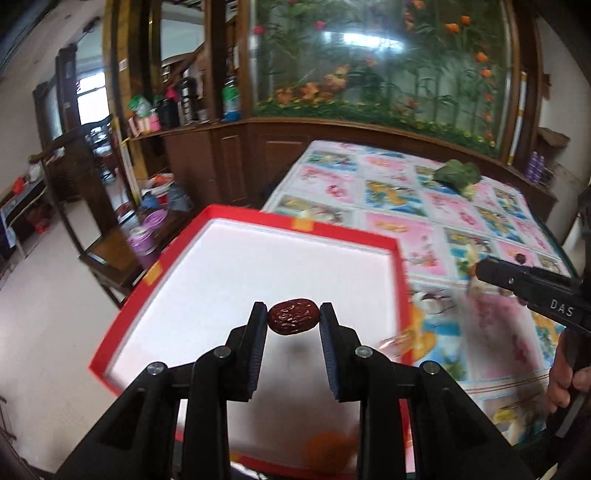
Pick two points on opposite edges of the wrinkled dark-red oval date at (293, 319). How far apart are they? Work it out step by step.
True size ≈ 1.8 cm
Endpoints: (289, 300), (297, 333)
Apparent size = sqrt((297 - 289)^2 + (333 - 300)^2) = 34 px
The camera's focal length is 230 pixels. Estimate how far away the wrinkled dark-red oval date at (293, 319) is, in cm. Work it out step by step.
Depth = focal length * true size / apparent size = 230 * 1.8 / 34 = 12.2 cm
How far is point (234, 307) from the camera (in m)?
0.213
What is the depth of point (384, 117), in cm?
114.5
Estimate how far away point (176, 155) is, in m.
1.374
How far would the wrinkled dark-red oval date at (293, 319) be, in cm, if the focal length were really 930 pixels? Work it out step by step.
Depth = focal length * true size / apparent size = 930 * 1.8 / 34 = 49.2 cm
